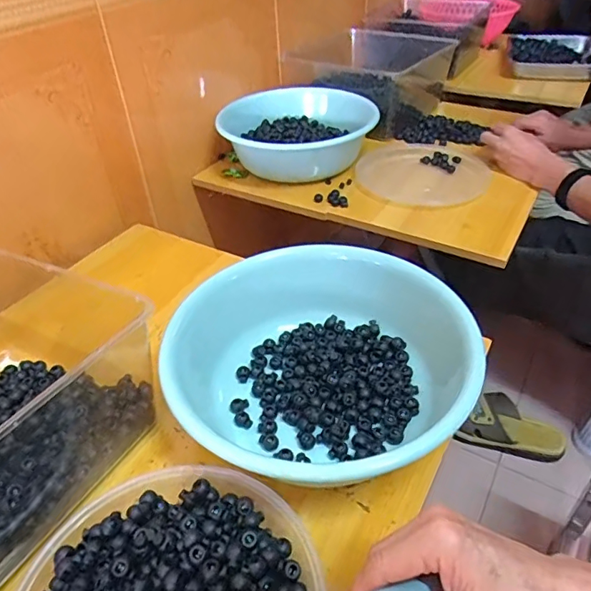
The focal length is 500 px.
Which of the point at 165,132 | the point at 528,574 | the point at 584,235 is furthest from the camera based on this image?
the point at 584,235

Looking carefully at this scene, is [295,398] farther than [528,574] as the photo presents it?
Yes

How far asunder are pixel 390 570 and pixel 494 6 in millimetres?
1412

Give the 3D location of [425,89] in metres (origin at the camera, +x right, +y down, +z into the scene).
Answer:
(0.296, -0.468, 1.127)

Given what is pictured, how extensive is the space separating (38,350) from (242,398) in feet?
0.93

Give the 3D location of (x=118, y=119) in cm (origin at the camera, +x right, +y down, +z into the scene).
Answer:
(-27.8, -27.6, 77.7)

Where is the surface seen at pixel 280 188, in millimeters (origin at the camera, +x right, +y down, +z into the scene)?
(-27, -196, 906)

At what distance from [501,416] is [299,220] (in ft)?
1.94

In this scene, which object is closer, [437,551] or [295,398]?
[437,551]

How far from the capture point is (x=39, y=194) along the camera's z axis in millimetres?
704

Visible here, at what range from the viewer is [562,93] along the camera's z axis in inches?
46.98

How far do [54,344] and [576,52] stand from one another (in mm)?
1368

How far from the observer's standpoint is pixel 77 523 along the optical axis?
1.331 ft

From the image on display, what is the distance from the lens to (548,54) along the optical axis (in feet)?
4.02

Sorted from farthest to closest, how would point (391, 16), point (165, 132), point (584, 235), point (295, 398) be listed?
point (391, 16) → point (584, 235) → point (165, 132) → point (295, 398)

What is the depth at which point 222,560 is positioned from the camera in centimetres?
37.6

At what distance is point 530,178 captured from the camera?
33.77 inches

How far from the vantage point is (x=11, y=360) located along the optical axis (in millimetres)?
599

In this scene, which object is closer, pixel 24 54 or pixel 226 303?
pixel 226 303

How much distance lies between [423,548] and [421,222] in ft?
1.95

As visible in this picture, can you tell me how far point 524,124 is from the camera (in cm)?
93.9

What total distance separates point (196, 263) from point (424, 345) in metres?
0.37

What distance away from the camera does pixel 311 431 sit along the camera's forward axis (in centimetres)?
49.2
